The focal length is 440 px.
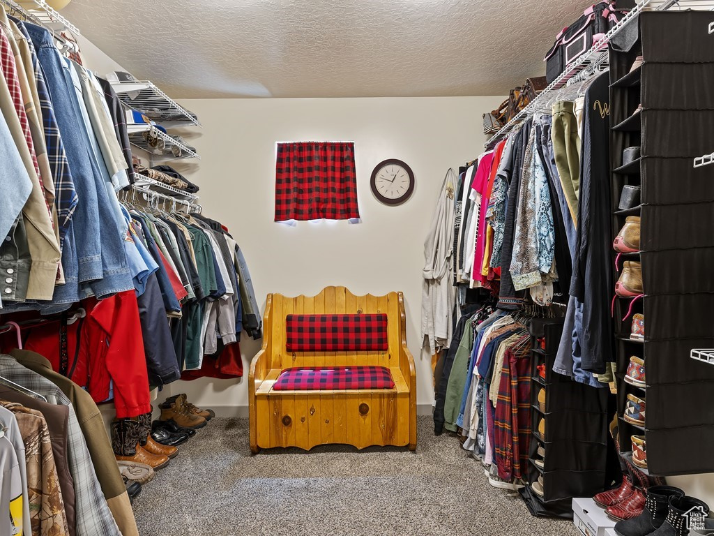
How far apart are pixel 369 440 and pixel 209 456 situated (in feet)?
3.24

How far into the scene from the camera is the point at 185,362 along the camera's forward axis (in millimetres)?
2639

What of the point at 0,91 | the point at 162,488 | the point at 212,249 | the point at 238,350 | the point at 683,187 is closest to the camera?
the point at 0,91

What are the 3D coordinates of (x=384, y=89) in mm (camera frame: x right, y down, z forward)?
(208, -1344, 3340)

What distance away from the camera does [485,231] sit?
7.62 ft

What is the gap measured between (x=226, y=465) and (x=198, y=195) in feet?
6.66

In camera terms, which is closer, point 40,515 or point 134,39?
point 40,515

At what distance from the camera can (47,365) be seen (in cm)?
149

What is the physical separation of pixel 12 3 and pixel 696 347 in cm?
229

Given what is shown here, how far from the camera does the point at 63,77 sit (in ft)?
4.34

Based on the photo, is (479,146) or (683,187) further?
(479,146)

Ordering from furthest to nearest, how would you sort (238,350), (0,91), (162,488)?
(238,350)
(162,488)
(0,91)

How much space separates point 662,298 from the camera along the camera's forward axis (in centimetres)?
129

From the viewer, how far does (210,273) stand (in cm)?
273

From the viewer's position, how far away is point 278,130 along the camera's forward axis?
3496 mm

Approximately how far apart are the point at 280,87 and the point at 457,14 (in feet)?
4.76

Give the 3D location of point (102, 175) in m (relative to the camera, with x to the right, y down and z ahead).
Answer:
(-0.79, -0.29, 1.38)

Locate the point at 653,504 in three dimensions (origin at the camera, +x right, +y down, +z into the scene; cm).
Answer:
(105, 84, 157)

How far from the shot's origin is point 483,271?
231cm

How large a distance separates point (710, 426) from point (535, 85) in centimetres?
191

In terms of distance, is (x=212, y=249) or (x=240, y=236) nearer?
(x=212, y=249)

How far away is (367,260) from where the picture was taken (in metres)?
3.52

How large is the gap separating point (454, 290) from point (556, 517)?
1603mm
